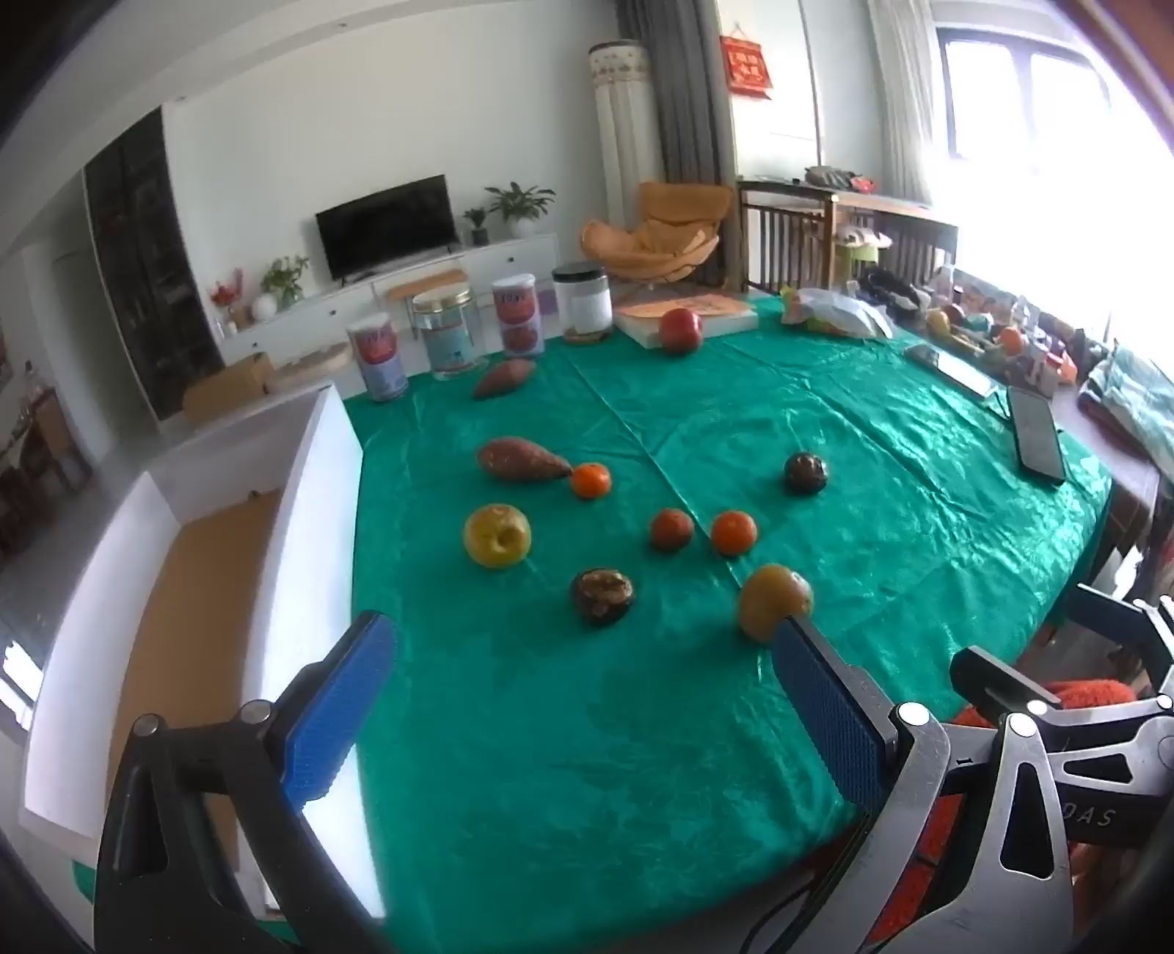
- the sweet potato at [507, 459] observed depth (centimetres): 41
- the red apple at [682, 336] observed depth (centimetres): 58
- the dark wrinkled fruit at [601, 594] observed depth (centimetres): 29
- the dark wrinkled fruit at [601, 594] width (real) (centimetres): 4
